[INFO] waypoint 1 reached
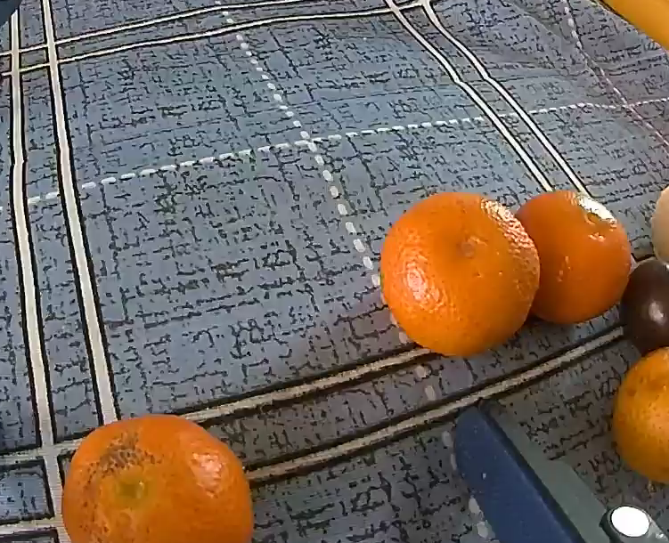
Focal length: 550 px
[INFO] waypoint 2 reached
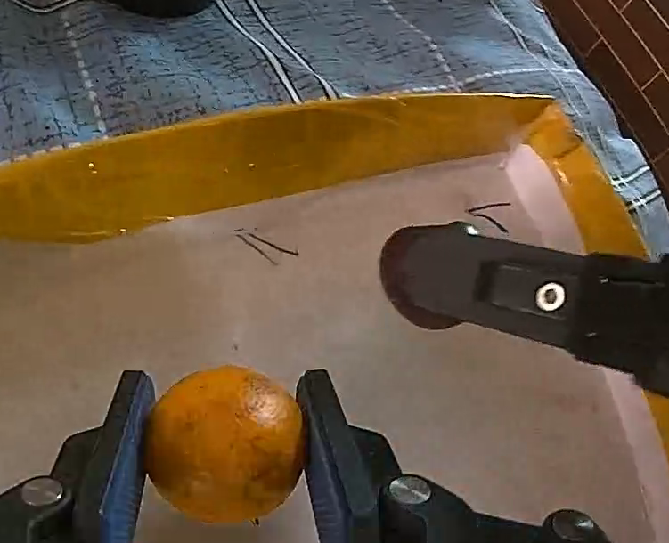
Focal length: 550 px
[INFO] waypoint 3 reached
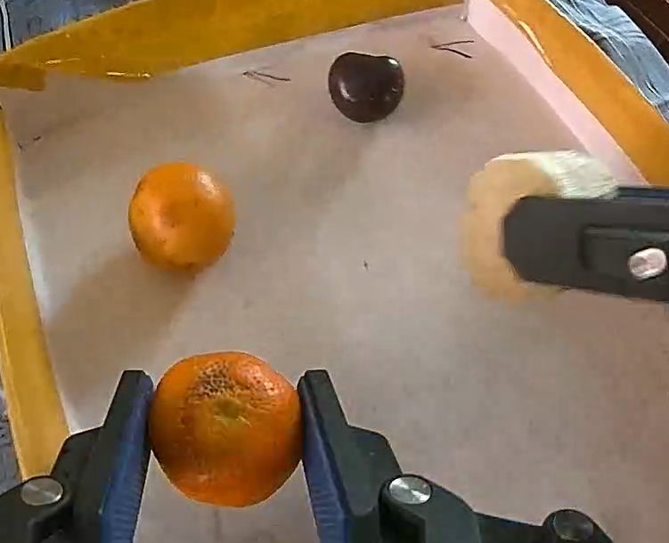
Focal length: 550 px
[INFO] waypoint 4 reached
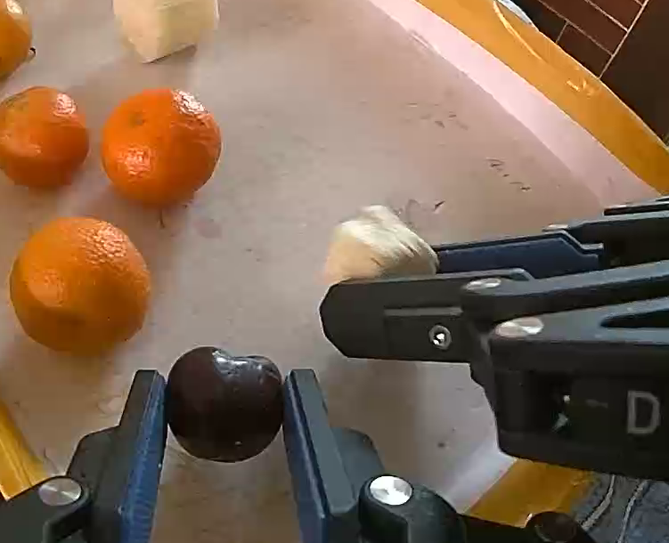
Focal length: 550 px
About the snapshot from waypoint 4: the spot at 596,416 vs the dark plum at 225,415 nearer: the spot at 596,416
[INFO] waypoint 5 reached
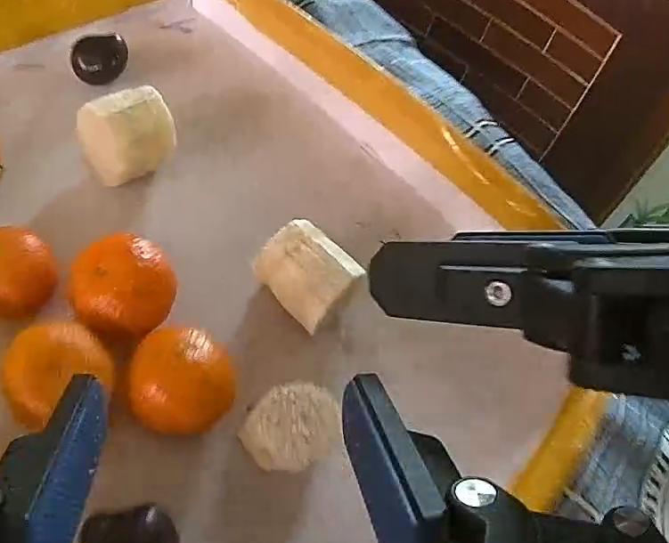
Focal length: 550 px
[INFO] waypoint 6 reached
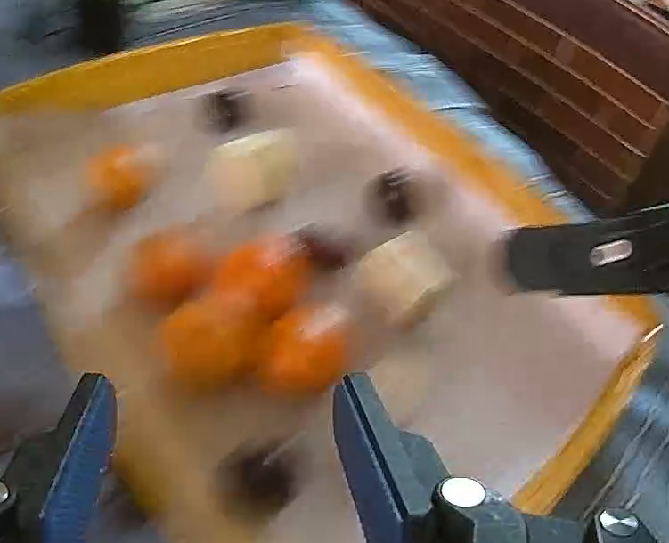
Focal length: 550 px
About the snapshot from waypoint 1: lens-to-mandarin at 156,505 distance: 7.7 centimeters
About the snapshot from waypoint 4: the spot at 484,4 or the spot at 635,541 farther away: the spot at 484,4
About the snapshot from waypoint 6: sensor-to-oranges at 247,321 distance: 21.3 centimeters
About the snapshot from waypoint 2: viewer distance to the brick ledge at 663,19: 65.0 centimeters
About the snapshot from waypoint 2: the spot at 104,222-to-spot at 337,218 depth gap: 4.4 centimeters
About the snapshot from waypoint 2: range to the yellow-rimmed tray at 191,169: 13.7 centimeters
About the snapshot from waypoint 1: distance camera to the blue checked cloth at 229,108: 16.6 centimeters
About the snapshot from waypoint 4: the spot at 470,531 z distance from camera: 7.7 centimeters
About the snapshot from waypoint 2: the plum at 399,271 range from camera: 12.5 centimeters
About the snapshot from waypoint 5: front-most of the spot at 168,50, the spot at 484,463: the spot at 484,463
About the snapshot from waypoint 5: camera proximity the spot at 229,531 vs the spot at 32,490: the spot at 32,490
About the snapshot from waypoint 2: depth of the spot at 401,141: 17.7 centimeters
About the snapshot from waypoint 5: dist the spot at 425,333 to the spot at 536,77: 76.8 centimeters
